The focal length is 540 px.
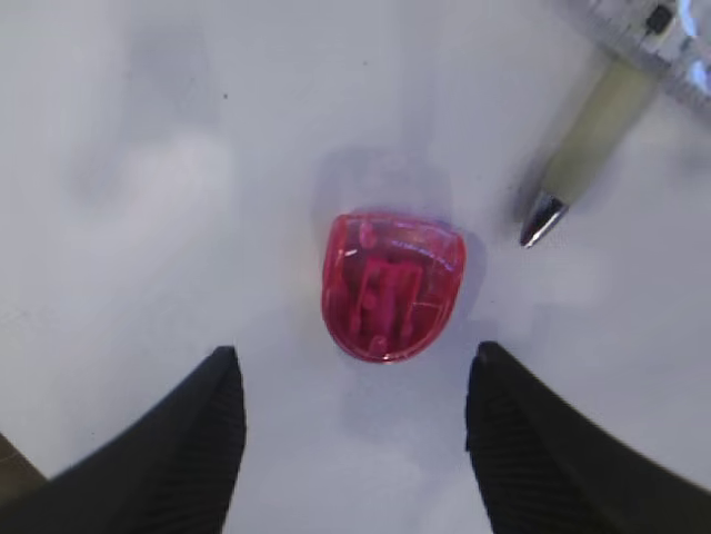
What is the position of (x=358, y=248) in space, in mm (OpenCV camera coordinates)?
(0, 1, 143)

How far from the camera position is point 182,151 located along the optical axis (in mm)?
149

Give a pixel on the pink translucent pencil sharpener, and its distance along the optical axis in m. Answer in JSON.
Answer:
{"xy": [392, 286], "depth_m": 0.145}

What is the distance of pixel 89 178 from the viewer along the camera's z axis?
0.151 meters

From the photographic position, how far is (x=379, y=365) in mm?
177

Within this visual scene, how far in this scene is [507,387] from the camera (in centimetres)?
9.6

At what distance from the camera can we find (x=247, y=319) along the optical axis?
0.170m

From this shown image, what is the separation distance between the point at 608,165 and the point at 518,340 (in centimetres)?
6.0

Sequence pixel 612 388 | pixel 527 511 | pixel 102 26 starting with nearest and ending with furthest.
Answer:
pixel 527 511
pixel 102 26
pixel 612 388

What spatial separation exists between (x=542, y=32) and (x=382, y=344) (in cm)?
9.0

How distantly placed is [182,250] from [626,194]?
0.419 feet

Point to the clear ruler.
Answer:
[656, 39]

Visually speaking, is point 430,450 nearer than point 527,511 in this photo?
No

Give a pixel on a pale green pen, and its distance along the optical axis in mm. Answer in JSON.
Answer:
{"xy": [578, 156], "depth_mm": 141}

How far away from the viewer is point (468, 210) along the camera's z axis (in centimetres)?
15.6

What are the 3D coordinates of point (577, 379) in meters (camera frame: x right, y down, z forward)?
(0.072, 0.044, 0.180)

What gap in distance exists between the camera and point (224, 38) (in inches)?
5.41

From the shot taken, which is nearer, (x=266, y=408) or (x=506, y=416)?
(x=506, y=416)

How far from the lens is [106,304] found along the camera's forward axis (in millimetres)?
167

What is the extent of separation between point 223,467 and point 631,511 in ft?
0.228
